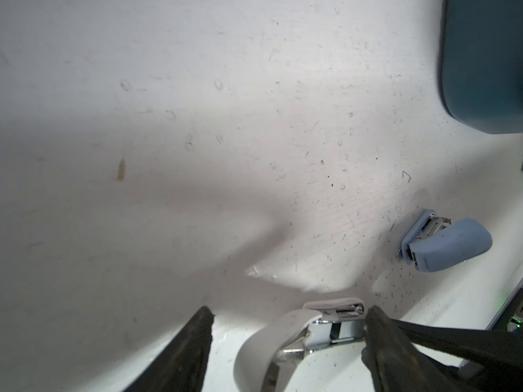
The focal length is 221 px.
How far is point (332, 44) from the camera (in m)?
0.14
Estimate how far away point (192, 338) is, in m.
0.07
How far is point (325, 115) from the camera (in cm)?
14.0
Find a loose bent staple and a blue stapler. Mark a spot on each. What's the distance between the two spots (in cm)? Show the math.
Loose bent staple: at (404, 174), depth: about 19.0 cm
Blue stapler: at (450, 244), depth: about 17.0 cm
Offset across the image: about 5.8 cm
Depth offset = 19.0 - 17.0 = 2.0 cm
Distance = sqrt(offset across the image^2 + depth offset^2) = sqrt(5.8^2 + 2.0^2) = 6.1 cm
